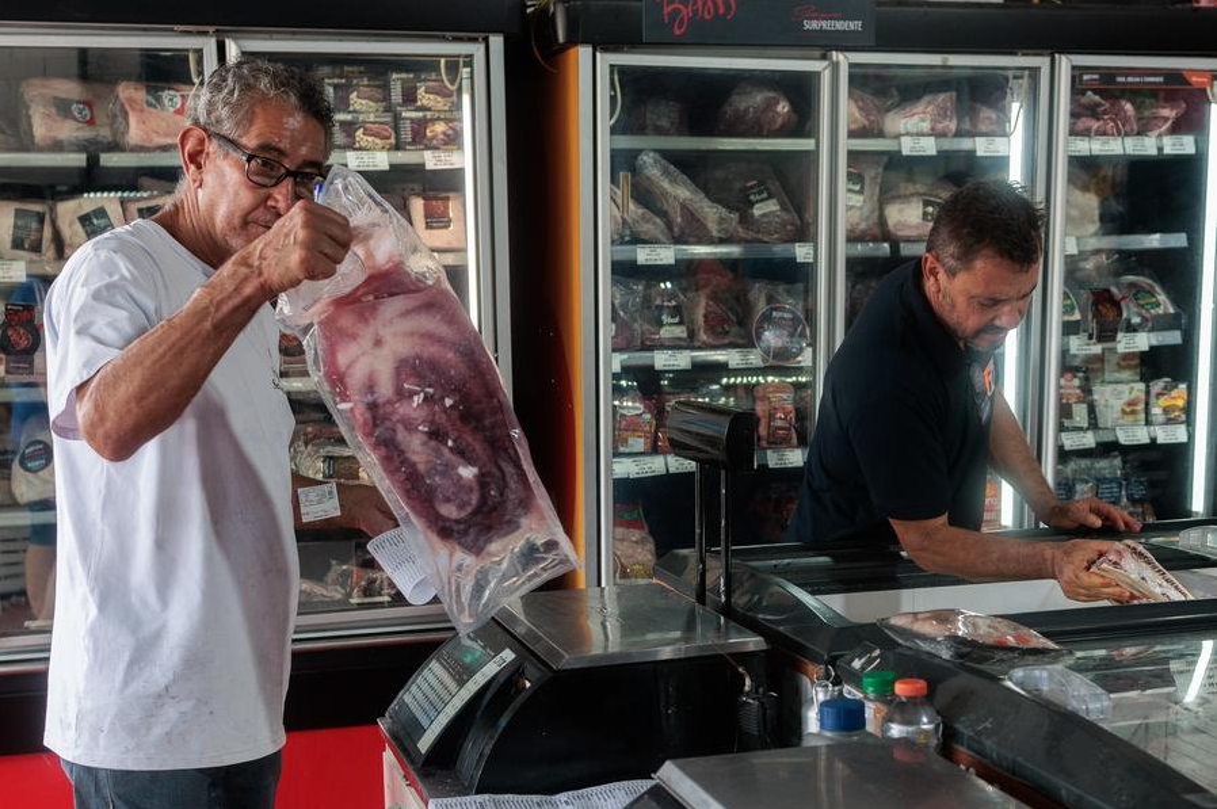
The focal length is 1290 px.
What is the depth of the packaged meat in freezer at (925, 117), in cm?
403.5
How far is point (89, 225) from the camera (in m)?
3.480
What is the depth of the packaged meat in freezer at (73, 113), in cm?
346.7
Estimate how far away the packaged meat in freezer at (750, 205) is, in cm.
402.3
